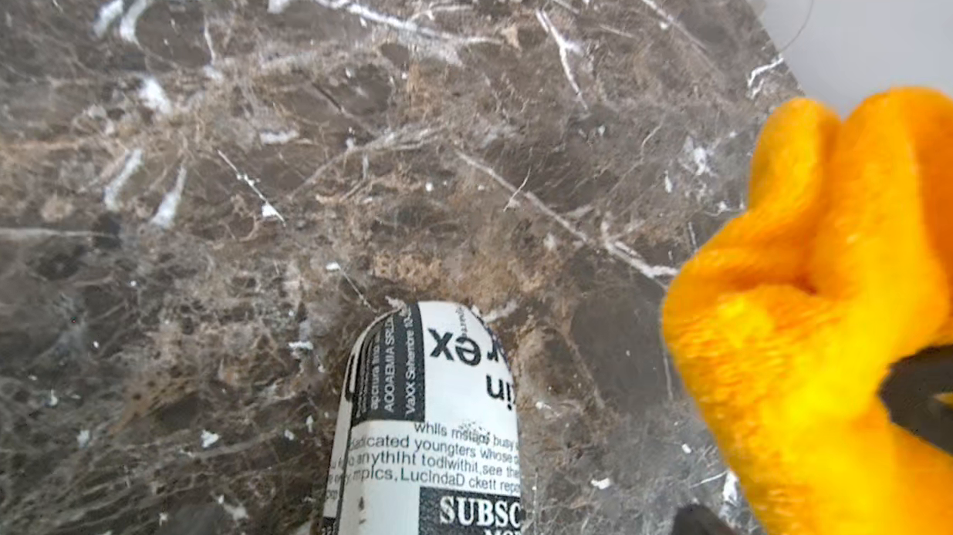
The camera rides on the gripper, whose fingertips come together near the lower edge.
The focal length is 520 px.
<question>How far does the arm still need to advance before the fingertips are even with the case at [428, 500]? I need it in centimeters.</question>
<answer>3.9 cm</answer>
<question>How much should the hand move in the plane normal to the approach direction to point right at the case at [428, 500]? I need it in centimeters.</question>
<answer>0.3 cm to the left and 4.1 cm down</answer>
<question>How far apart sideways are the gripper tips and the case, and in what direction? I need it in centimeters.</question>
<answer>0.3 cm to the left</answer>
